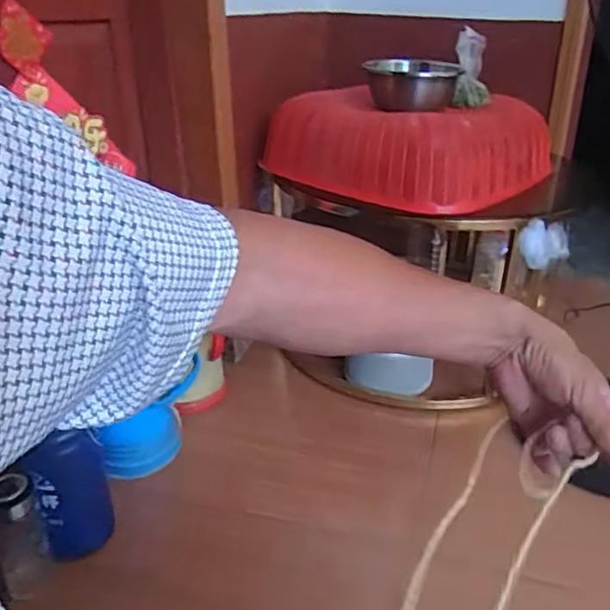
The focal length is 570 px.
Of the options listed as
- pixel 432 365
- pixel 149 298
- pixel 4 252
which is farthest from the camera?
pixel 432 365

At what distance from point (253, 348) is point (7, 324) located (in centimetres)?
120.8

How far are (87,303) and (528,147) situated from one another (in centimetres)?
127.3

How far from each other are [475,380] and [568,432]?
0.861 metres

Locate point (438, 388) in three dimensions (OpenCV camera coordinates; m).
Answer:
(0.316, 0.192, 1.317)

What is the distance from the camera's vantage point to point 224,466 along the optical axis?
113.7 centimetres

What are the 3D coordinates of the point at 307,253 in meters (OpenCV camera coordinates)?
(0.003, -0.036, 0.391)

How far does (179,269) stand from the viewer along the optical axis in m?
0.305

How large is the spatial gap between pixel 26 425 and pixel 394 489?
914 millimetres

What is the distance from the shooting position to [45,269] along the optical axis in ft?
0.777

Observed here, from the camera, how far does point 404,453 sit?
114.6 cm

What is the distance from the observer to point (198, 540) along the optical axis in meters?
0.996

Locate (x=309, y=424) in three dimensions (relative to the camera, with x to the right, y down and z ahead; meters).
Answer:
(0.016, 0.251, 1.233)

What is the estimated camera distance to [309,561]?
3.031 ft

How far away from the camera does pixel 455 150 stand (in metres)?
1.063

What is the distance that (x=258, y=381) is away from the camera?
1371mm

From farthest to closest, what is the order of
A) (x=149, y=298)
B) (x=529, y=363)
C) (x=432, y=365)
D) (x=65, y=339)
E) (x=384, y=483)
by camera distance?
(x=432, y=365), (x=384, y=483), (x=529, y=363), (x=149, y=298), (x=65, y=339)

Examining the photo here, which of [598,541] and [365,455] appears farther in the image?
[365,455]

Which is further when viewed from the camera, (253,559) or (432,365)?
(432,365)

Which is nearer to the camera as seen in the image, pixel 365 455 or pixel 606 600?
pixel 606 600

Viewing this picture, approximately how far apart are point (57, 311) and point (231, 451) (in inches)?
38.25

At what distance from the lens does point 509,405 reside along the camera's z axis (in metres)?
0.493

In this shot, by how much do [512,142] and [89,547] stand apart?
46.66 inches
